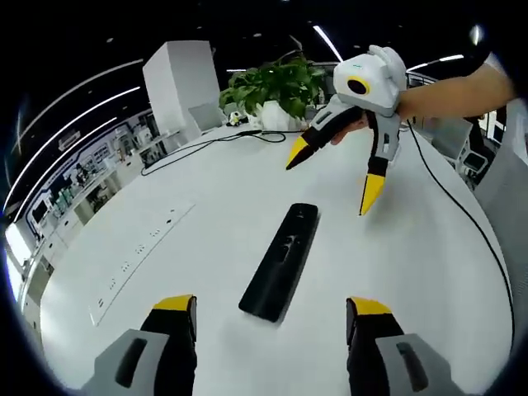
Q1. Can you measure the leafy green plant @ [292, 82] to the long black remote control @ [268, 294]?
A1. 0.566 metres.

Q2. Could you tell me the width of the long black remote control @ [268, 294]?
A2. 0.040 metres.

Q3. The long black remote control @ [268, 294] vs the leafy green plant @ [292, 82], which is nearer the lens?
A3. The long black remote control.

